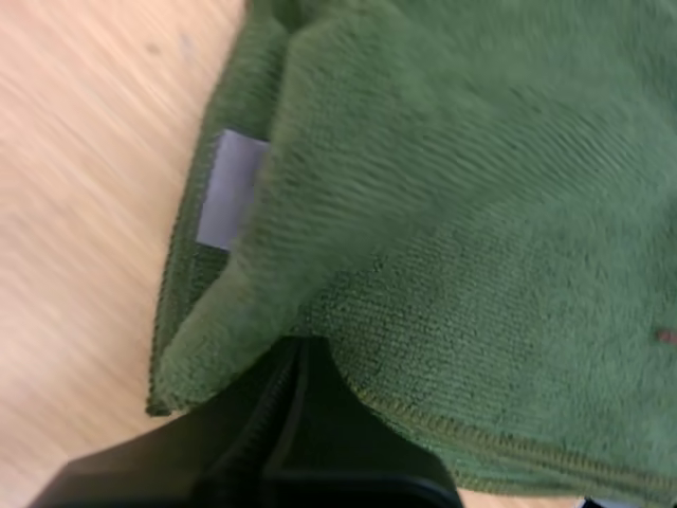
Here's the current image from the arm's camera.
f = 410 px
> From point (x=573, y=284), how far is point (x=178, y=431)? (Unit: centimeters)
13.7 centimeters
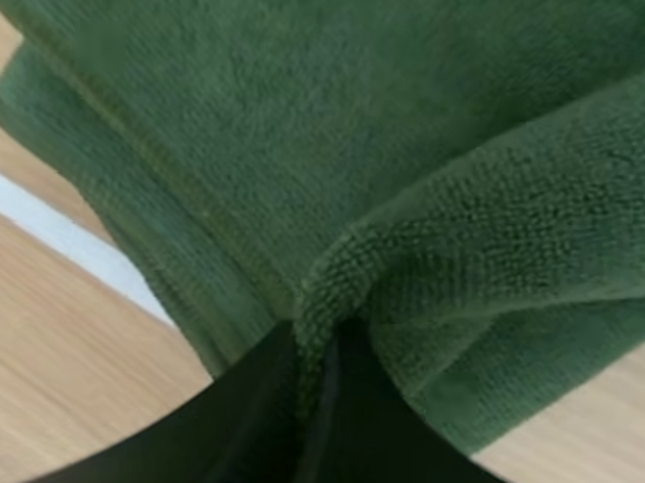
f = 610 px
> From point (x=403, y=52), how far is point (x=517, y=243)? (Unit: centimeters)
6.3 centimeters
